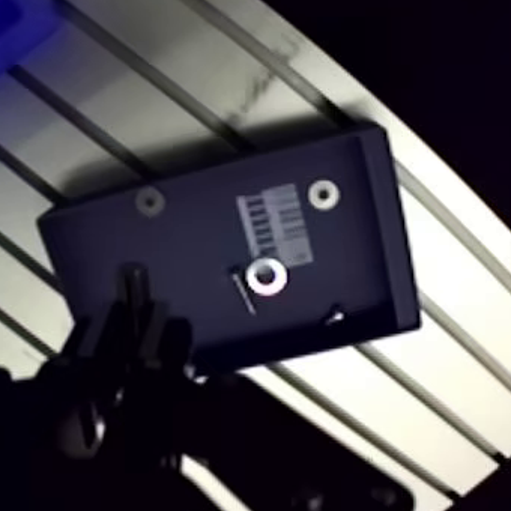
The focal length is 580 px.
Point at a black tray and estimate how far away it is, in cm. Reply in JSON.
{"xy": [190, 262], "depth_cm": 35.9}
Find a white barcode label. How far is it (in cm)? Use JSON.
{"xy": [278, 221], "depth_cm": 34.5}
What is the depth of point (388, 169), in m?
0.306
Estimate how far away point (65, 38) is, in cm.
31.8
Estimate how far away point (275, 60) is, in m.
0.323
